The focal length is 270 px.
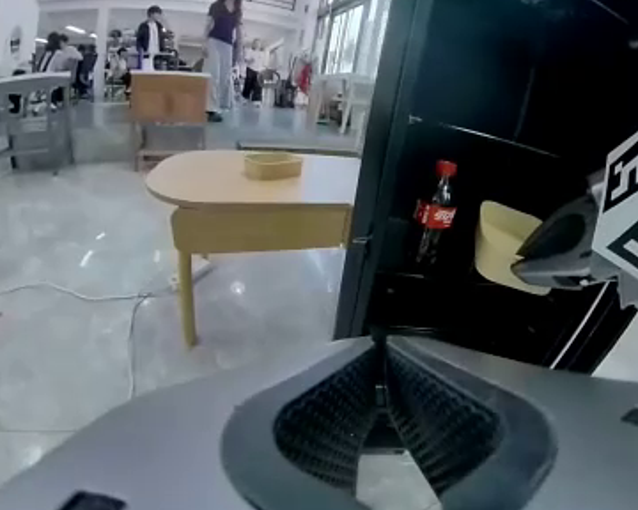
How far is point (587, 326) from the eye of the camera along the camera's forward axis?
0.861ft

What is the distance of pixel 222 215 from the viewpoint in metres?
0.573

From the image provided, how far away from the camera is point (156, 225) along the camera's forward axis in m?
1.300

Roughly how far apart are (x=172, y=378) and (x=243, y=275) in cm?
46.4

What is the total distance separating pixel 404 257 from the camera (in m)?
0.394

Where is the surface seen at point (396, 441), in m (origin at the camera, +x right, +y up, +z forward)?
(0.148, -0.422, 0.533)

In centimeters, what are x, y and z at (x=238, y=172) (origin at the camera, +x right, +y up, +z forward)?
(-22.8, 22.0, 72.5)

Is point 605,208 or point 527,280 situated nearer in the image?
point 605,208

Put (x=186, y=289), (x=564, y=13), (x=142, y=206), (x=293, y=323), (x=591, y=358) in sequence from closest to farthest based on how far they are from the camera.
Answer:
(x=564, y=13), (x=591, y=358), (x=186, y=289), (x=293, y=323), (x=142, y=206)

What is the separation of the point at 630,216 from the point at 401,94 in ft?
0.641

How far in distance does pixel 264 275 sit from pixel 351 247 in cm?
84.0

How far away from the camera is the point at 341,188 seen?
0.703 meters

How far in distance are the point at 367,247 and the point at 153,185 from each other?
573 millimetres

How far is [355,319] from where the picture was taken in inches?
12.71

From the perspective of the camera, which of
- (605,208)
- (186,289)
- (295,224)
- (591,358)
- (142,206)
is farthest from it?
(142,206)

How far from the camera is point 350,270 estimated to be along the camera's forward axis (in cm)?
28.7

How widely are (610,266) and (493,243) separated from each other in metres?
0.136

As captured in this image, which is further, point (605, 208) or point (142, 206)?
point (142, 206)

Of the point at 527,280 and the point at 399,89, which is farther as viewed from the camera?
the point at 527,280

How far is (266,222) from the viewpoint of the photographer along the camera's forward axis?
60.3 cm

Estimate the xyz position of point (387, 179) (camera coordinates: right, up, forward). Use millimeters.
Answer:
(60, 68, 229)

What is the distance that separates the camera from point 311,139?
2.698 metres

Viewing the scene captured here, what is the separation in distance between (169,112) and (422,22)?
2.196 metres
